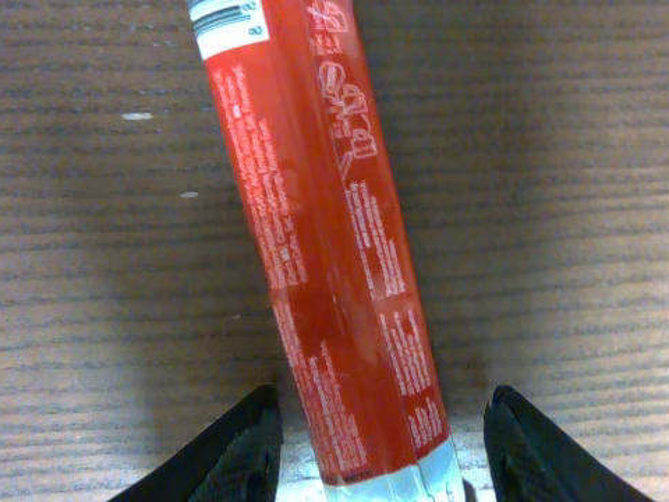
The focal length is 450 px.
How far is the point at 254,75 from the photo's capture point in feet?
0.261

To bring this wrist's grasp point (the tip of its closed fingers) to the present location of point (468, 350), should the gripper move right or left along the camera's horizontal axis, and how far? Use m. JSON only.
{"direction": "right", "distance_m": 0.021}

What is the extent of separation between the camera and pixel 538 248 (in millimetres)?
95

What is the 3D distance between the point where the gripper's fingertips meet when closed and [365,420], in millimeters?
10

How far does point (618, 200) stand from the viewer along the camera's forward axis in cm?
9.4

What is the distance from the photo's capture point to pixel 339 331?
0.084 m

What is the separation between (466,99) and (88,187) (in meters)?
0.078

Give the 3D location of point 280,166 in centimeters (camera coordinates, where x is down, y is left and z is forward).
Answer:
(-1.5, 0.9, 8.1)

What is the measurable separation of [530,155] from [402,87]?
0.031m

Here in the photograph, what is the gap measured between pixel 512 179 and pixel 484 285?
2.4cm

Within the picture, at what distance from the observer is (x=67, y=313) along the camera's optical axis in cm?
9.6

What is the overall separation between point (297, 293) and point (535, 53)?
0.227ft

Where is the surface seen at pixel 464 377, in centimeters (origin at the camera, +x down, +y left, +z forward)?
(2.8, -2.9, 9.9)

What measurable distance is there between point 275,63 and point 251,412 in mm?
62

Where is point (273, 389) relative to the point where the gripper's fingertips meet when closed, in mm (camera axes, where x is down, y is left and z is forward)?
(-4, 21, 3)

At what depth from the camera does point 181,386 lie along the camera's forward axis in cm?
9.8

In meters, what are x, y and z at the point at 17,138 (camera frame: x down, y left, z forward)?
(-0.021, 0.060, 0.092)

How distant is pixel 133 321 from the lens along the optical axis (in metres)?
0.097

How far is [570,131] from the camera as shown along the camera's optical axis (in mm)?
92

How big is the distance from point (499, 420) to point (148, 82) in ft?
0.306

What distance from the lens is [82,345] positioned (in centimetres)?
9.7
